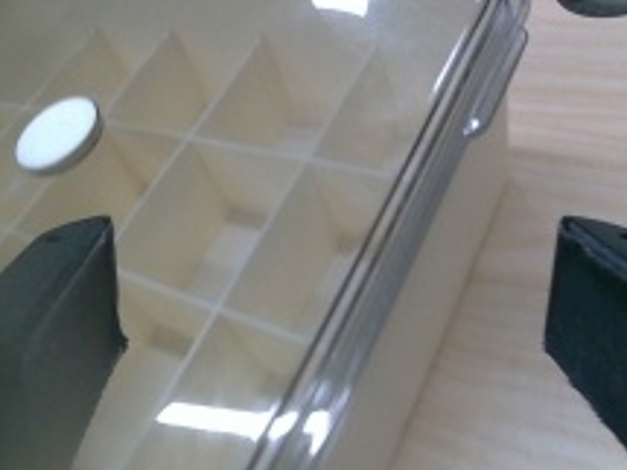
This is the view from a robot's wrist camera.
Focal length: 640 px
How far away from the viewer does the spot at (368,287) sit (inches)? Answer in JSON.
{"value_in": 6.0}
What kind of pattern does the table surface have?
Light wood grain
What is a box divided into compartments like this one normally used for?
Sorting and storing small items
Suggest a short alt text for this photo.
Gripper above a compartment box
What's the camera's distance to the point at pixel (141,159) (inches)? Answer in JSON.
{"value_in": 11.0}
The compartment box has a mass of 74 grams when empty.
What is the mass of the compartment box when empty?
The compartment box has a mass of 74 grams when empty.
